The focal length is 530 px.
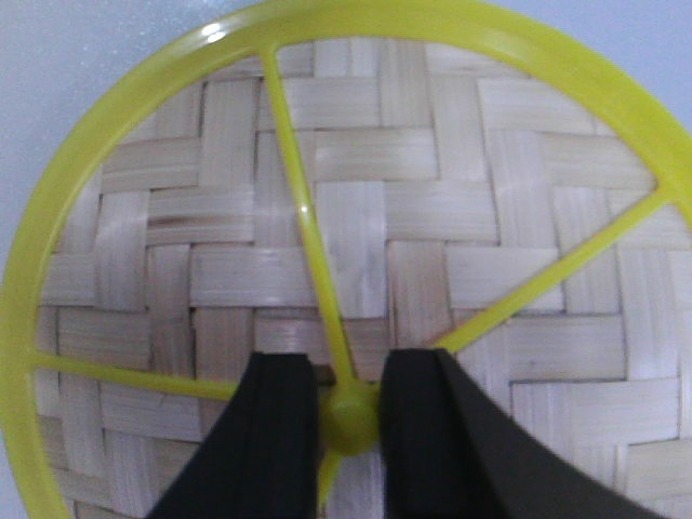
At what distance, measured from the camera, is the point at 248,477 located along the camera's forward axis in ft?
0.252

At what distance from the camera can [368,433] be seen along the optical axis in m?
0.121

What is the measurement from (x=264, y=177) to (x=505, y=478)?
9.4cm

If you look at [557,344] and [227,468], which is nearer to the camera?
[227,468]

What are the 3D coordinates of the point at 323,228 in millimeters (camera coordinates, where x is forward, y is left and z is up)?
(134, 5, 5)

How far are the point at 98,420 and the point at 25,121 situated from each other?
101 mm

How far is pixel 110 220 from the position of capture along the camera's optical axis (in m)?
0.149

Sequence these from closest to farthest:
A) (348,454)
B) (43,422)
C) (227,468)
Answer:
(227,468)
(348,454)
(43,422)

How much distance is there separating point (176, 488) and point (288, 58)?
0.111 metres

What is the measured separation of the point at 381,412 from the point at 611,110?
3.86 inches

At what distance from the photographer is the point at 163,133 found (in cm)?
14.9

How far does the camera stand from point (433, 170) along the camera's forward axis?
5.33 inches

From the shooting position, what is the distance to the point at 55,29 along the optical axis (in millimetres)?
177

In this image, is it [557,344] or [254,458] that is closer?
[254,458]

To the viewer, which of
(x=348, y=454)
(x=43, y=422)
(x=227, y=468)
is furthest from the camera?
(x=43, y=422)

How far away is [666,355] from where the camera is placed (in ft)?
0.445

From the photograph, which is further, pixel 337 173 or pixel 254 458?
pixel 337 173

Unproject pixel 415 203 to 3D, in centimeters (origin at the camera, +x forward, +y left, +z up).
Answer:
(13.4, -1.8, 1.1)

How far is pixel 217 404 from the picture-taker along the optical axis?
0.446ft

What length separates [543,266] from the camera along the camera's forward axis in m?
0.132

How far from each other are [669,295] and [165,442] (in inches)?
5.34

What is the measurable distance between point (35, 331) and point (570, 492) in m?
0.146

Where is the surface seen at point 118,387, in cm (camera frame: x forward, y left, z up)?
(14.5, 6.1, -3.8)
